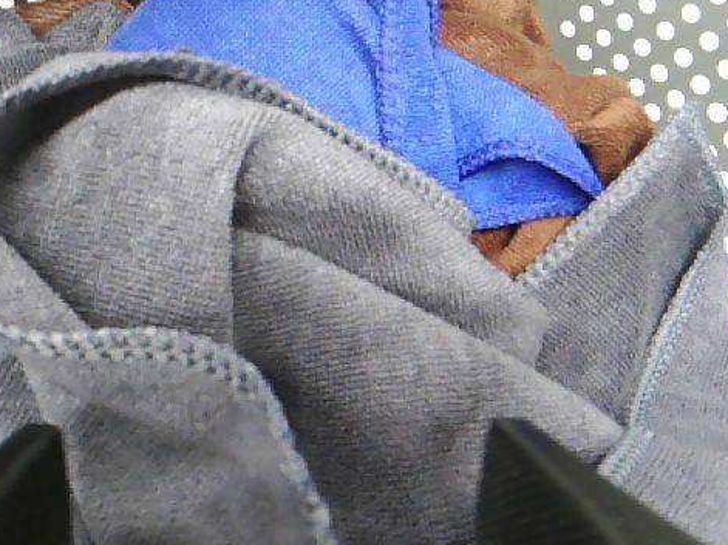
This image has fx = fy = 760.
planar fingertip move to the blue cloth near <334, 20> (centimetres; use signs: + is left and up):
-1.8, 6.4
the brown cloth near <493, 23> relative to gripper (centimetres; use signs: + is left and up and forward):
-7.3, 6.1, 15.5
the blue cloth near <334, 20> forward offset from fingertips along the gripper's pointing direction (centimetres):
11.3
